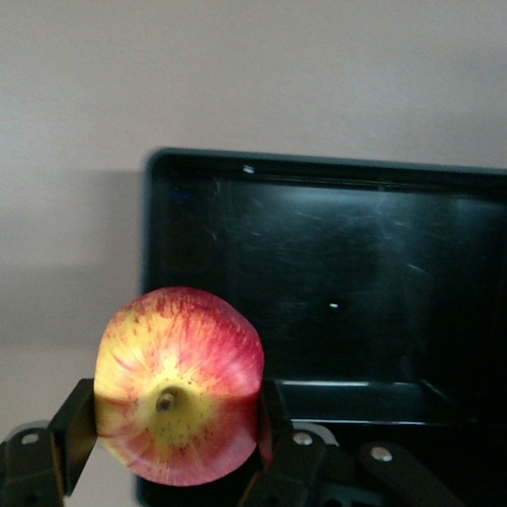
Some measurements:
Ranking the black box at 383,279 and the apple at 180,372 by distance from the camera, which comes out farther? the black box
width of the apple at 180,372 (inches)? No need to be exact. about 2 inches
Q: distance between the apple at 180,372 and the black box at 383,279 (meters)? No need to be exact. about 0.27 meters
